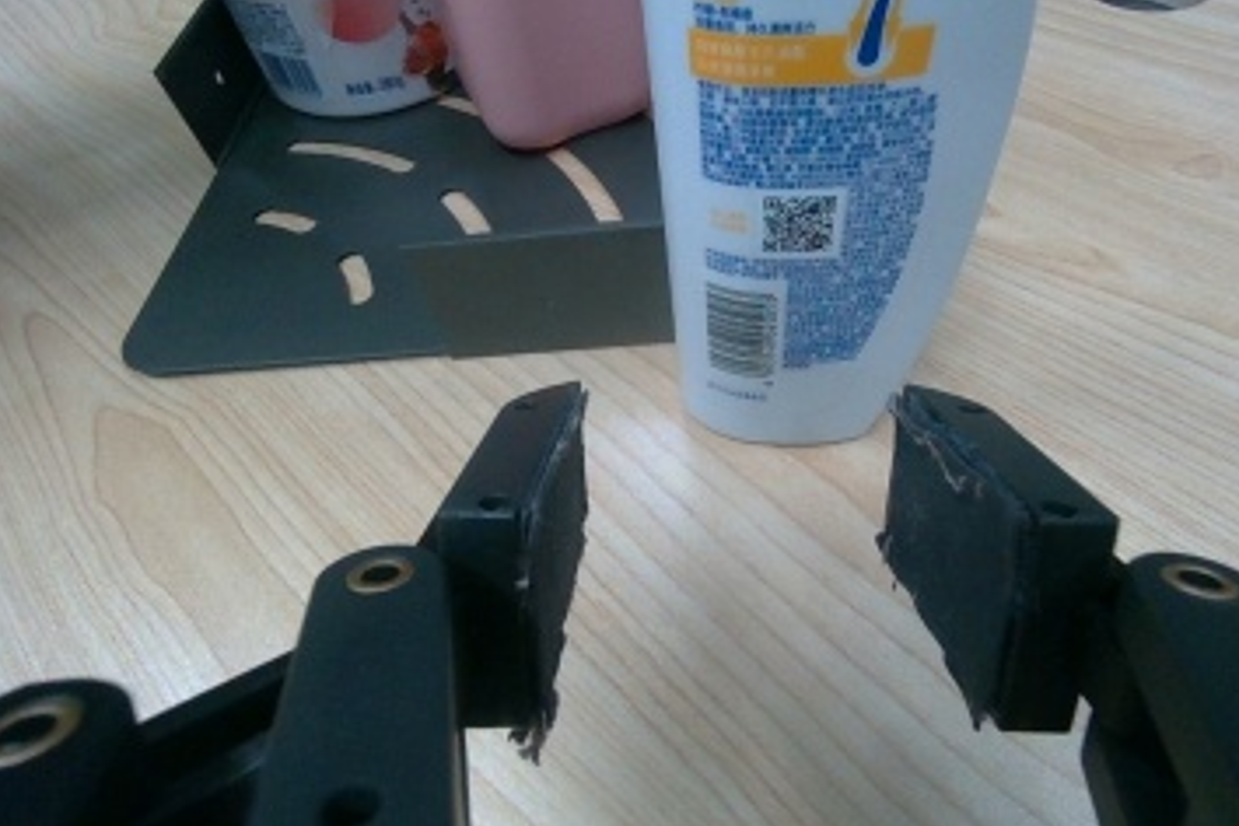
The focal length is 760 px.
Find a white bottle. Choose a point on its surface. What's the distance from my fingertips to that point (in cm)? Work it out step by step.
Where the fingertips would meet: at (724, 456), depth ≈ 11.2 cm
White bottle: at (838, 92), depth ≈ 11.2 cm
Ahead = object depth - fingertip depth = 11.2 - 11.2 = 0.0 cm
Right of the fingertips ≈ 1.7 cm
Down from the fingertips ≈ -5.4 cm
Total distance = √(ahead² + right² + down²) = √(0.0² + 1.7² + (-5.4)²) = 5.7 cm
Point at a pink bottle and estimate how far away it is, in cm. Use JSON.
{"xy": [547, 47], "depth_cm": 24.1}
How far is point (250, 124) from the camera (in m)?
0.293
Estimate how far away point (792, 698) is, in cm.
15.1
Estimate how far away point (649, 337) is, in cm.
20.8
